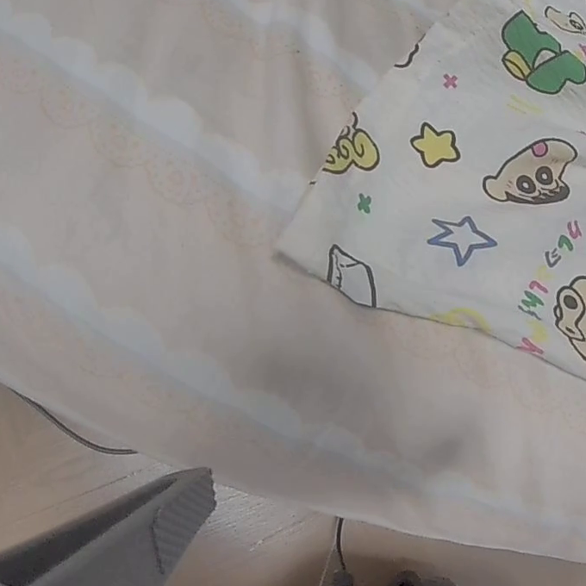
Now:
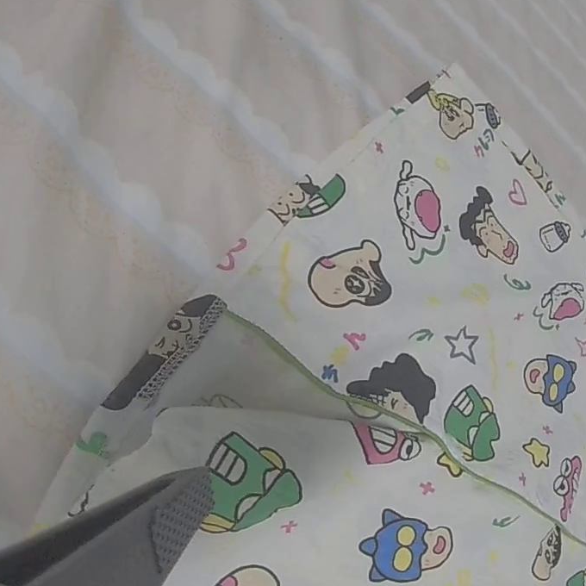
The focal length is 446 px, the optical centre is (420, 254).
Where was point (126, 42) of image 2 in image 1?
out of view
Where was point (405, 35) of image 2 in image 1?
out of view
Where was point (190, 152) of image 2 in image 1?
out of view
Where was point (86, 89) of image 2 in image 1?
out of view
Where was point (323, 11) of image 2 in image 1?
out of view
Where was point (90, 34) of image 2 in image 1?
out of view
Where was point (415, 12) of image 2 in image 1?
out of view
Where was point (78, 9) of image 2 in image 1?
out of view
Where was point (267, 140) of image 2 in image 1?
out of view
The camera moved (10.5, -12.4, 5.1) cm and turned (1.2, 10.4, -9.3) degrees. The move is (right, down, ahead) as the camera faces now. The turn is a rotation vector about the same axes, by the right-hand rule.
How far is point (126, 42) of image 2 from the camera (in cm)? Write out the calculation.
Same point in image 1: out of view, so can't triangulate
Estimated depth ≈ 19.4 cm
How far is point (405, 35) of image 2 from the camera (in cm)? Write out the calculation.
Same point in image 1: out of view, so can't triangulate
Estimated depth ≈ 32.1 cm
